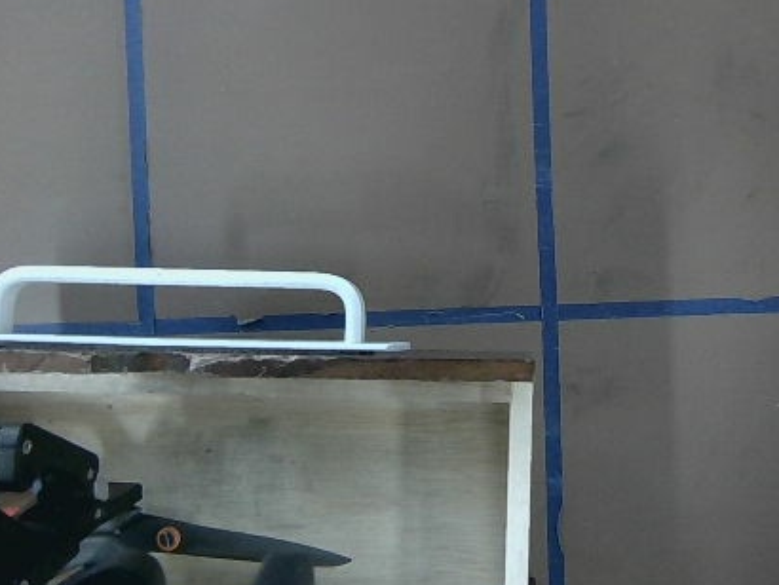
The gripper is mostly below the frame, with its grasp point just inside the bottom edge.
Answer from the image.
How deep is the white bar handle relative to the fingertips, in the gripper's pointing direction? No need to be exact.
Approx. 23cm
Align with the white bar handle: left or right?
Left
